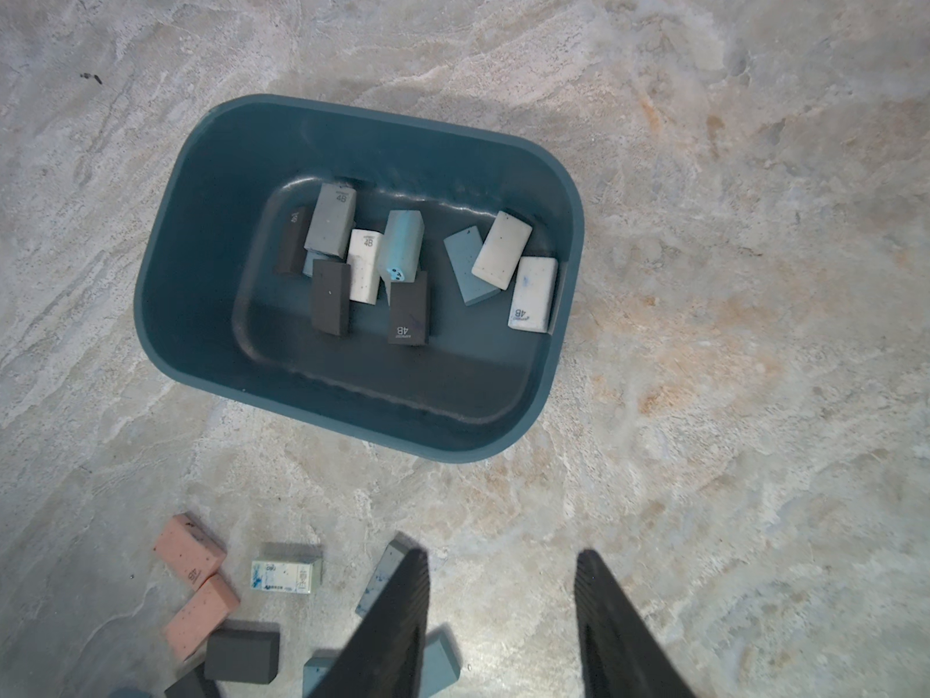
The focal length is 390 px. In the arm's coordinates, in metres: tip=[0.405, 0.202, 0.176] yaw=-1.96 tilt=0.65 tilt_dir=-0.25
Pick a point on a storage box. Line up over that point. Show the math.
Storage box: at (189, 271)
Going straight down, the gripper lands at: (532, 483)
Gap right in the image ≈ -0.214 m
Gap up in the image ≈ 0.122 m
Image right, in the arm's axes = (cos(yaw), sin(yaw)) = (cos(-1.96), sin(-1.96)) = (-0.379, -0.925)
Image up, in the arm's axes = (-sin(yaw), cos(yaw)) = (0.925, -0.379)
Move = gap right · image right + gap up · image up = -0.214 · (-0.379, -0.925) + 0.122 · (0.925, -0.379) = (0.194, 0.152) m
New position = tip + move = (0.405, 0.202) + (0.194, 0.152) = (0.599, 0.354) m
Distance to move = √(0.194² + 0.152²) = 0.246 m
Lined up already (within 0.02 m)? 0.246 ≥ 0.02, so no
